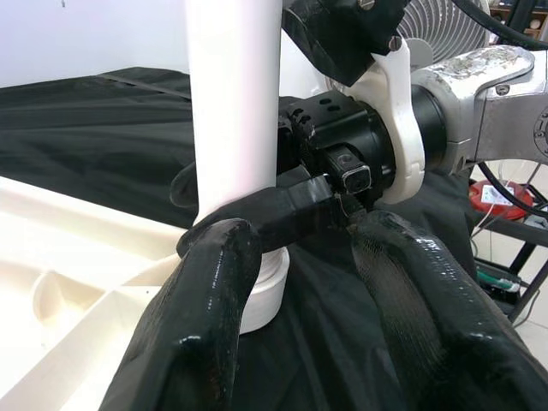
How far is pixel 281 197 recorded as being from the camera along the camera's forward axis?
0.14 m

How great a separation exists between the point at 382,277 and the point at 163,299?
4.7 cm

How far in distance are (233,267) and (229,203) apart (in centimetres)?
7.3

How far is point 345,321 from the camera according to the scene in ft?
0.68

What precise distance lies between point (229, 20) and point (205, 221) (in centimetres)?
7.3

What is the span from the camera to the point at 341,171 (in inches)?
5.47

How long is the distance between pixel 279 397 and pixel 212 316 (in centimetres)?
13.2

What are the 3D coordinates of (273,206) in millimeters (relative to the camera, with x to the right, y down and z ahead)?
(-1, 1, 137)

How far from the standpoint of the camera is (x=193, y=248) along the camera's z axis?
3.09 inches

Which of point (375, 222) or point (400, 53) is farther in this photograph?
point (400, 53)

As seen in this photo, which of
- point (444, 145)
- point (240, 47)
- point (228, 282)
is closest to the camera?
point (228, 282)

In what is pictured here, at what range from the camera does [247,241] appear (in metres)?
0.09

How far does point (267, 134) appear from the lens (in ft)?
0.47

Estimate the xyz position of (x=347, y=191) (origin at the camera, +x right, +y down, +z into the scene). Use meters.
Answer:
(0.028, -0.005, 0.141)

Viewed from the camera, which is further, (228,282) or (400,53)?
(400,53)

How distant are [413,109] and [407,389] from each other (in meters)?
0.13

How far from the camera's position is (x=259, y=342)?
19.3 cm

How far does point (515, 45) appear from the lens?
16.9 centimetres

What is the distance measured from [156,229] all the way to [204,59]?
0.12 metres

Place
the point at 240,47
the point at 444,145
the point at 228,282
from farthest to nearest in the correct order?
the point at 444,145
the point at 240,47
the point at 228,282

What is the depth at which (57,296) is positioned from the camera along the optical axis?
180 mm

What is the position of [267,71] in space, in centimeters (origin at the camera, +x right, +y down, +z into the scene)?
(-0.4, -5.0, 13.2)

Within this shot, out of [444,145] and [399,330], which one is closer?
[399,330]
